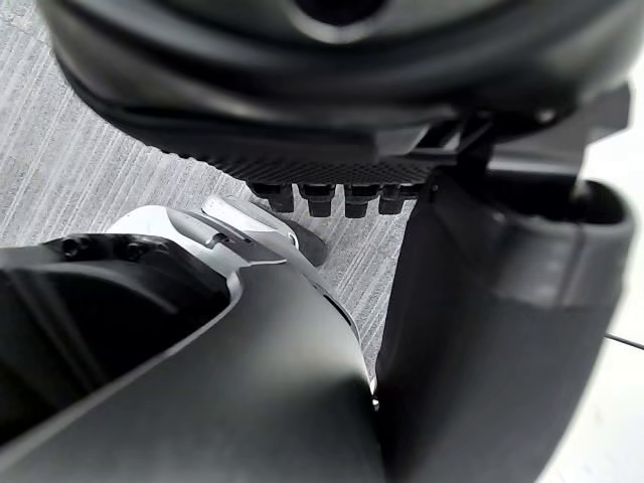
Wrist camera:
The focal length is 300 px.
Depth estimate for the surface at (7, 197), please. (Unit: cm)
About 58.3 centimeters
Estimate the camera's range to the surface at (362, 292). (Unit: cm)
About 62.6 centimeters
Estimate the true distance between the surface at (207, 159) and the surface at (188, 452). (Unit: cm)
About 6.3 centimeters
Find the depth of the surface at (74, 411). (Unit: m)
About 0.041 meters
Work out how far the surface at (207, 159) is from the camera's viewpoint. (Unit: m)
About 0.076 meters
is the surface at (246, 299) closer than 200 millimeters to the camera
Yes
